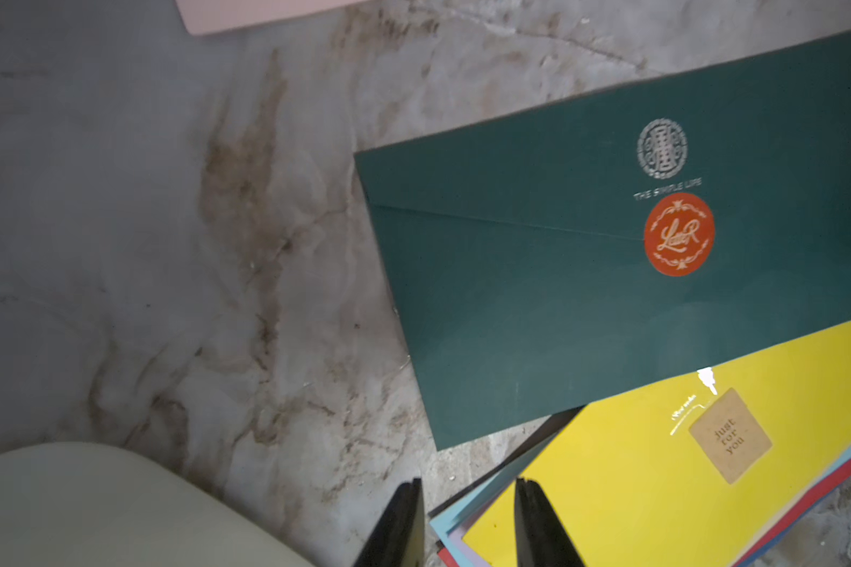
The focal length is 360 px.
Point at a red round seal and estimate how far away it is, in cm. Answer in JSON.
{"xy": [680, 222], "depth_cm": 14.7}
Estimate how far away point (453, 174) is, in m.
0.13
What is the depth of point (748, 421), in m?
0.16
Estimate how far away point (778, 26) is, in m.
0.14
